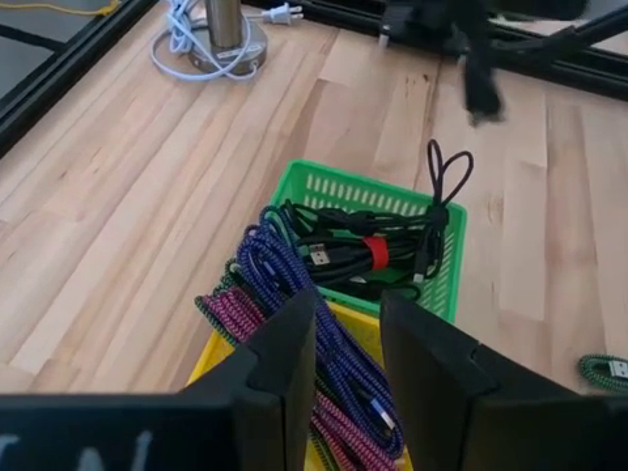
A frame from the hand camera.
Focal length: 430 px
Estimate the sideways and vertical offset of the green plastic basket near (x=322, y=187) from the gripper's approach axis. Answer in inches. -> Left: 0.1 inches and down: 1.1 inches
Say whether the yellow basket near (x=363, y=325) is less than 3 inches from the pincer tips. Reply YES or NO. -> NO
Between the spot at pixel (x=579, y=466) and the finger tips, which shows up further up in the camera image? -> The finger tips
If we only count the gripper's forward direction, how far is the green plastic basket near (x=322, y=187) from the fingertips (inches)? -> 10.4 inches
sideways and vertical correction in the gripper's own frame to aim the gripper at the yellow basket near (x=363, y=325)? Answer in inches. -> Right: 0.9 inches and down: 3.8 inches
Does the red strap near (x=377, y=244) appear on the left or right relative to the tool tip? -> Right
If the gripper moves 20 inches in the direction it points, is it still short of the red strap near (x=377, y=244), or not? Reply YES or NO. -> NO
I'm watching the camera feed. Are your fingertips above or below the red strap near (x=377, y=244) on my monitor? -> Below
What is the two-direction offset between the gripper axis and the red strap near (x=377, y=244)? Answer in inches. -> Right: 1.6 inches and down: 2.4 inches
